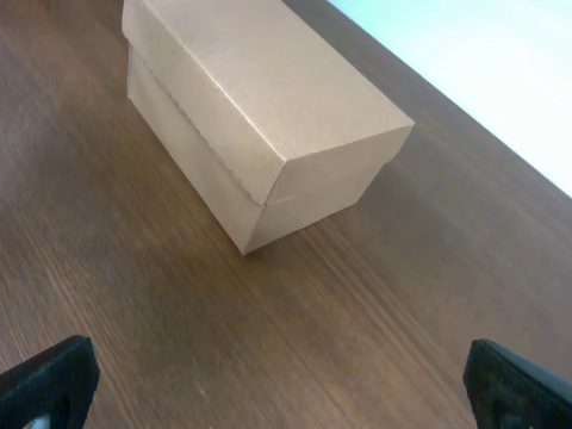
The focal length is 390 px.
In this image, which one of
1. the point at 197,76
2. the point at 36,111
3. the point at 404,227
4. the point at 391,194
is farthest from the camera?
the point at 391,194

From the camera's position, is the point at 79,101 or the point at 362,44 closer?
the point at 79,101

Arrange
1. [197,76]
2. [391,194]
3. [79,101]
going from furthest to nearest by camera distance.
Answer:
[391,194]
[79,101]
[197,76]

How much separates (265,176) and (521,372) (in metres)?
0.171

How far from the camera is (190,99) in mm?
262

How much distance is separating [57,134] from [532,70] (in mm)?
574

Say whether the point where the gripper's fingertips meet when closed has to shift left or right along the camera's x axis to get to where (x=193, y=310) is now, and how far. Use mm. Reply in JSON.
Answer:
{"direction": "left", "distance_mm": 59}

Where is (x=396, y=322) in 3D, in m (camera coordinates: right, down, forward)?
(0.085, 0.084, 0.300)

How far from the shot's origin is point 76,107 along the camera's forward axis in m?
0.326

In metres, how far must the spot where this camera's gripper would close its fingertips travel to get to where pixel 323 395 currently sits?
0.172

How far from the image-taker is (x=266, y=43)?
0.291 m

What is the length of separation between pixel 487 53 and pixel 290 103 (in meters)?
0.444

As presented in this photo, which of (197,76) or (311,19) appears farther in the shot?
(311,19)

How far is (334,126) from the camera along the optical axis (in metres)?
0.251

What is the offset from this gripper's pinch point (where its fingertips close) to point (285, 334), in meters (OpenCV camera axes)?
(0.001, 0.047, 0.168)

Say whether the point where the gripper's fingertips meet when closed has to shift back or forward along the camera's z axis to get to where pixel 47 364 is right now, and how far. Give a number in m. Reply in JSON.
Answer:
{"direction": "back", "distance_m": 0.019}

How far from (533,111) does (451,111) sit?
0.106 m

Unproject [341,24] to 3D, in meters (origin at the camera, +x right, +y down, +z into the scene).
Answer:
(0.093, -0.320, 0.647)

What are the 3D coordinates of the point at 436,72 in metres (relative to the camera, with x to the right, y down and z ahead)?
(0.237, -0.224, 0.606)

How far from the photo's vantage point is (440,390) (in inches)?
10.88

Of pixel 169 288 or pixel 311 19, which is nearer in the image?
pixel 169 288

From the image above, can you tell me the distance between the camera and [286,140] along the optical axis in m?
0.224

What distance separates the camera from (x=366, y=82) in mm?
306

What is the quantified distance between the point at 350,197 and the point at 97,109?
23.5 centimetres

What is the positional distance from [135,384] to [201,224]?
0.397 ft

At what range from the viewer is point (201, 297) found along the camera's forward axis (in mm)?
259

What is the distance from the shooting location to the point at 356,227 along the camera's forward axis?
0.352m
